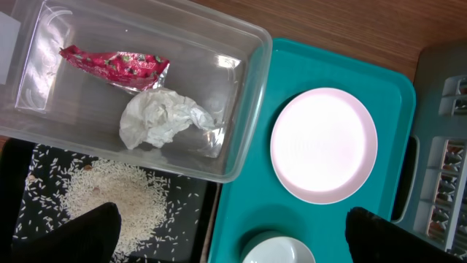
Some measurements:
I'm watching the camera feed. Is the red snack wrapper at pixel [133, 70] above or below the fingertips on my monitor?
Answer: above
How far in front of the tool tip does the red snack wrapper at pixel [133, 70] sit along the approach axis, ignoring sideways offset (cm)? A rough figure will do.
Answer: 26 cm
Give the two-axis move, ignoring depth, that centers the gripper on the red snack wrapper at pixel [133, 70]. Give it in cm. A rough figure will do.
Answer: 14 cm to the left, 0 cm up
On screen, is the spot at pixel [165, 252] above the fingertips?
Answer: no
